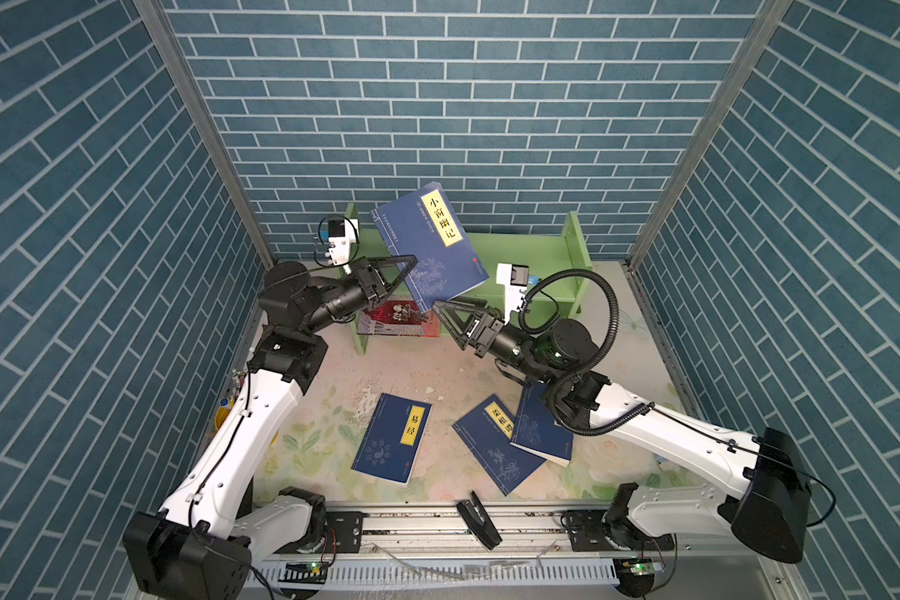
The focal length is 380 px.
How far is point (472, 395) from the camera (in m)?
0.953
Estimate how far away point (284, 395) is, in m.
0.484
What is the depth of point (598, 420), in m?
0.528
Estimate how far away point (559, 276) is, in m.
0.531
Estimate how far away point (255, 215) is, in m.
1.136
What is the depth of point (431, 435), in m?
0.891
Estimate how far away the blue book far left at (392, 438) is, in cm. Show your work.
Opposite edges: (365, 430), (420, 445)
Physical size ≈ 13.4 cm
Size in pixels = √((420 - 365)² + (445 - 430)²) = 57 px
Depth = focal length × physical size / size in pixels = 380 × 13.4 / 57 = 89.3 cm
